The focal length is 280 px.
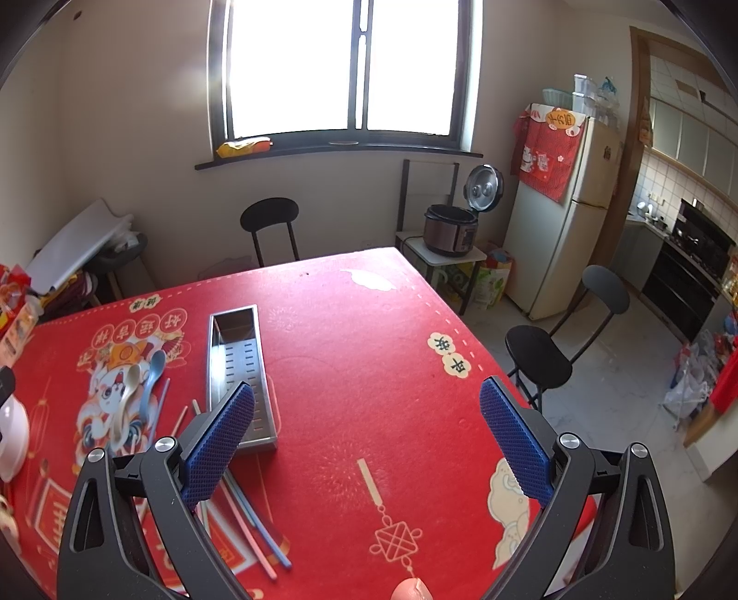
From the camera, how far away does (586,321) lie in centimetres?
174.6

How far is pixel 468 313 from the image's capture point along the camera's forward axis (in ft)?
5.728

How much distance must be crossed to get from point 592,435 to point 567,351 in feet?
2.035

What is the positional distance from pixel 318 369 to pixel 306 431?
4.61 inches

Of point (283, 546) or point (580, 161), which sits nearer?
point (283, 546)

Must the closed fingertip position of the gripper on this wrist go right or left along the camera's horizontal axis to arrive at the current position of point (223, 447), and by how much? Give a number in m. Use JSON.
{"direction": "left", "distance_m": 0.050}

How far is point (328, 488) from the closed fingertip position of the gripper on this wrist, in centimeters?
26.8

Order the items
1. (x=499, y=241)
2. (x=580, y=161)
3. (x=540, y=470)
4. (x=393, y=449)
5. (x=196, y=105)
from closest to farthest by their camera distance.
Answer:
(x=540, y=470) → (x=393, y=449) → (x=196, y=105) → (x=580, y=161) → (x=499, y=241)

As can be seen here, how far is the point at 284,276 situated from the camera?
2.200 ft

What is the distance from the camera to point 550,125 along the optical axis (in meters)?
1.113

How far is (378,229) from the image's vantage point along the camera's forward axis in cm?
157.4

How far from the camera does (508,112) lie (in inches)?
51.47

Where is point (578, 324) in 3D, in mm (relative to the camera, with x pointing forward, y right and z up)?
(1707, 1616, -134)

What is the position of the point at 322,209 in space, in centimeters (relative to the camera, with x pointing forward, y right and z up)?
(137.7, -20.9, 49.3)

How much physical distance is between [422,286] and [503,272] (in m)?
1.270

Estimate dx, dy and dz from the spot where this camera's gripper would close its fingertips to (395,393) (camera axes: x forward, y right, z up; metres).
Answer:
(0.302, 0.048, -0.098)

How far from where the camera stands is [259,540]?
0.790 ft

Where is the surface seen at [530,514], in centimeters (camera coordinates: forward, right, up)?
(26.0, 22.7, -28.2)

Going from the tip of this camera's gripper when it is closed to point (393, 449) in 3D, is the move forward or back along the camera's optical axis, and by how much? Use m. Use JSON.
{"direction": "forward", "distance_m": 0.227}

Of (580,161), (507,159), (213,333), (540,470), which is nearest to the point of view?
(540,470)

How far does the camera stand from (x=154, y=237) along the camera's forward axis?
3.577 ft

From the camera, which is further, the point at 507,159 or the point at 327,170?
the point at 507,159

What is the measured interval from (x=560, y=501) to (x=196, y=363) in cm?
54.2

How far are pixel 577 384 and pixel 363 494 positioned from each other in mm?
1634

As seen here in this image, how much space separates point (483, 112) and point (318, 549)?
1945 mm

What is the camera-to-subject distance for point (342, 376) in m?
0.454
